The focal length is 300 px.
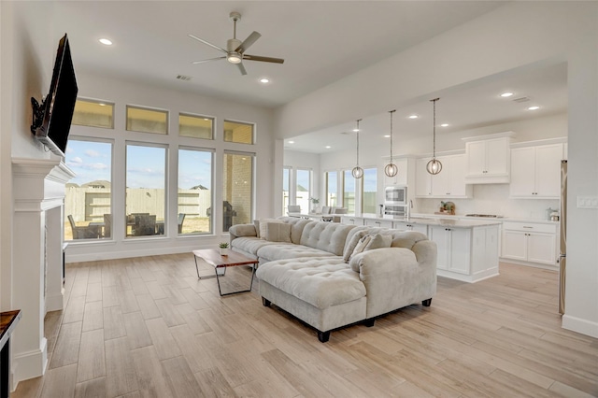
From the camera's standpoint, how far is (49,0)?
312 cm

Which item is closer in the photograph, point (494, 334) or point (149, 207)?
point (494, 334)

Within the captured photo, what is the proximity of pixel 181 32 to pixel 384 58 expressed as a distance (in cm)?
288

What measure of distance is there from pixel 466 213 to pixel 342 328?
628 cm

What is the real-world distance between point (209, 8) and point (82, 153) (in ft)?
12.8

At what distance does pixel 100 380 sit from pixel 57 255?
192 centimetres

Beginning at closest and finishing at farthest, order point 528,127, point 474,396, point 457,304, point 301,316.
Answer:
point 474,396 → point 301,316 → point 457,304 → point 528,127

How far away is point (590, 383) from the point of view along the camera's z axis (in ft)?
6.79

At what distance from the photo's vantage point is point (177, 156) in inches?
255

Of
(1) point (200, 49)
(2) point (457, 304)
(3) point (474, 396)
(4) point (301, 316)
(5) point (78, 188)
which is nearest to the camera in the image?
(3) point (474, 396)

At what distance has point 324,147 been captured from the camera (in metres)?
10.8

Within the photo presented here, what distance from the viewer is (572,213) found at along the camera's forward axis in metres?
2.90

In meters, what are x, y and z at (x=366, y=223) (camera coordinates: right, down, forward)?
(1.41, 0.52, 6.34)

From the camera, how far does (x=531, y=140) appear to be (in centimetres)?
653

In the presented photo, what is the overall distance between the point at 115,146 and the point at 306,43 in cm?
412

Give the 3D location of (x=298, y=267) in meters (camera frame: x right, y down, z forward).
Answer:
(0.00, 0.73, 3.24)

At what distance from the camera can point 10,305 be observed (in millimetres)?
1941

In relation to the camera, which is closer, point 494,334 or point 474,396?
point 474,396

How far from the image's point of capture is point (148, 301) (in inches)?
141

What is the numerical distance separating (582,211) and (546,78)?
2.67 m

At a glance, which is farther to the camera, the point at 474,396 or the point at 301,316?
the point at 301,316

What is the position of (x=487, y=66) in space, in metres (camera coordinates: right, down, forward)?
(2.11, -1.48, 3.40)

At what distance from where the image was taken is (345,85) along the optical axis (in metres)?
5.37
